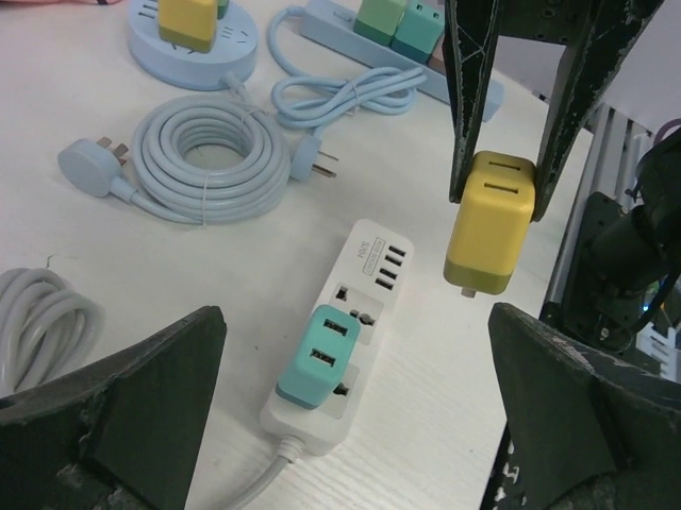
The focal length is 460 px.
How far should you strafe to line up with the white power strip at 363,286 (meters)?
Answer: Right by 0.003m
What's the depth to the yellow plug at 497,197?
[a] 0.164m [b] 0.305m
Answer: [a]
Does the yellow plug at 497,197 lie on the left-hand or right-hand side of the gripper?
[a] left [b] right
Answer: [b]
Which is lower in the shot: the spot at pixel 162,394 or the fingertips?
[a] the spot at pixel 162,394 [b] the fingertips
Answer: [a]
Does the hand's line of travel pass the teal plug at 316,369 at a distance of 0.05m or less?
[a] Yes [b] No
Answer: [b]
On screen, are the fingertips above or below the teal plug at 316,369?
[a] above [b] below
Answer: [a]
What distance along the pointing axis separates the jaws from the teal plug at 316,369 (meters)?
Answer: 0.017m
